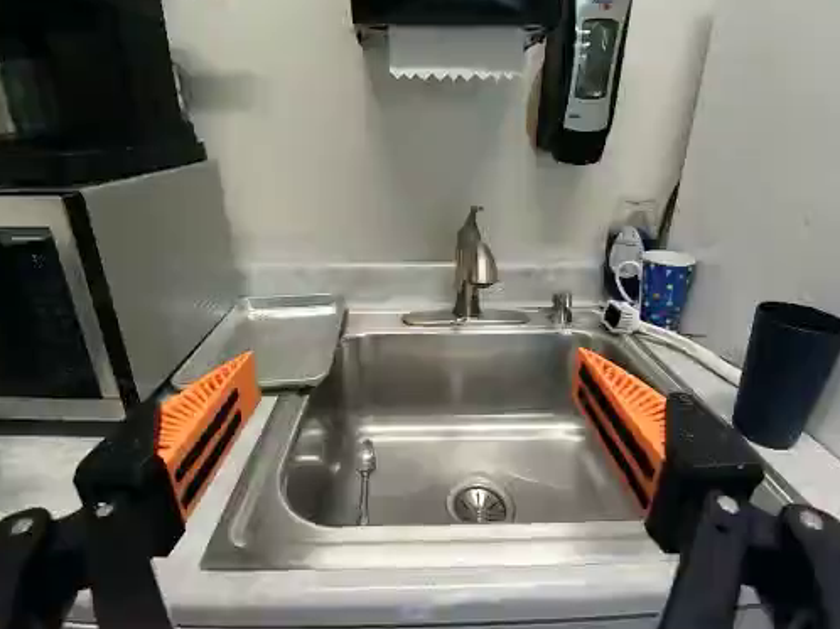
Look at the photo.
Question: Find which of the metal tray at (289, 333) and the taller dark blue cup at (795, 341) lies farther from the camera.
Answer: the metal tray

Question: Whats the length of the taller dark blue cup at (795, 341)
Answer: approx. 18.3 centimetres

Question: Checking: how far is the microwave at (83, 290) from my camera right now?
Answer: approx. 45.1 centimetres

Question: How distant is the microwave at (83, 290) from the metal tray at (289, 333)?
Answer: approx. 36.6 centimetres

